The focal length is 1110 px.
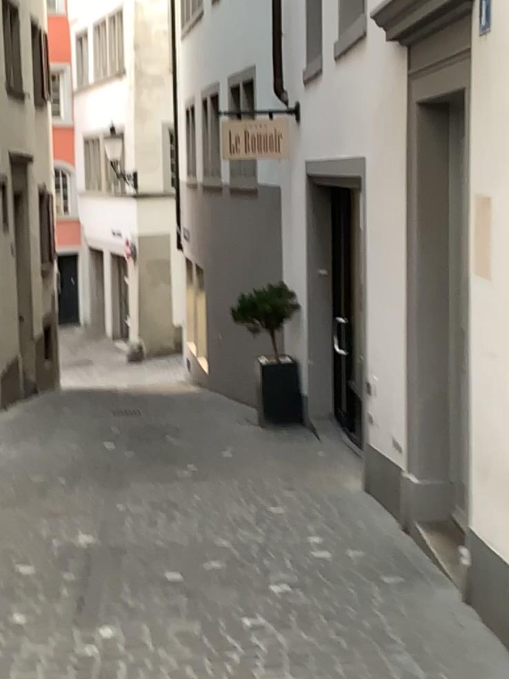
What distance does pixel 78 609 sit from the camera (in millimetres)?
4889

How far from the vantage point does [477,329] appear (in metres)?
4.63

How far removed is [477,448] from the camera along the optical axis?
467cm

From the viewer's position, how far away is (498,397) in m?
4.40

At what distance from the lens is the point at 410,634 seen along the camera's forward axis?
4474 millimetres

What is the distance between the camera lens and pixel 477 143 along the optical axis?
14.7 ft

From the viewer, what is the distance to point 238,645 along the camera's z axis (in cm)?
441
